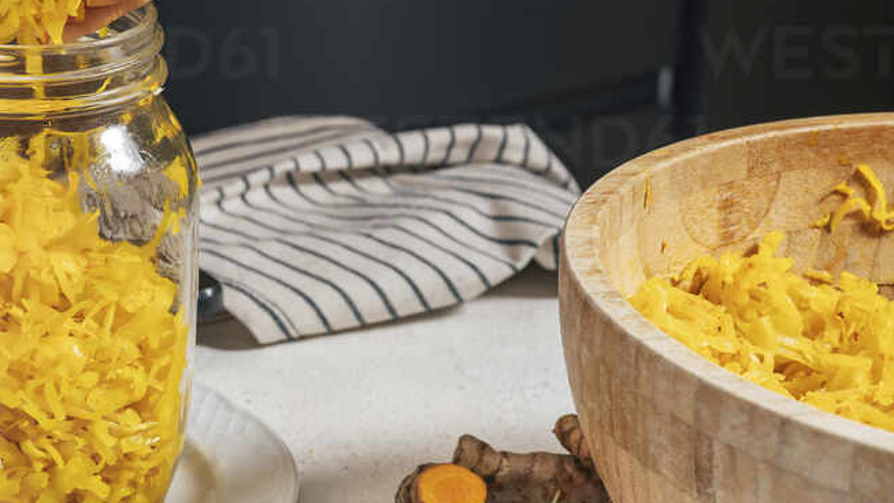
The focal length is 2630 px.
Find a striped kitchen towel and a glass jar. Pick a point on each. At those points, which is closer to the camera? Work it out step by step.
Striped kitchen towel: at (371, 218), depth ≈ 104.4 cm
Glass jar: at (17, 291), depth ≈ 78.4 cm
Compare the depths: 78.4 < 104.4
Answer: glass jar
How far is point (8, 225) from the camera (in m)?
0.79
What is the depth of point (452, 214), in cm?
102.5
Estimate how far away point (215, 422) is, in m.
0.89
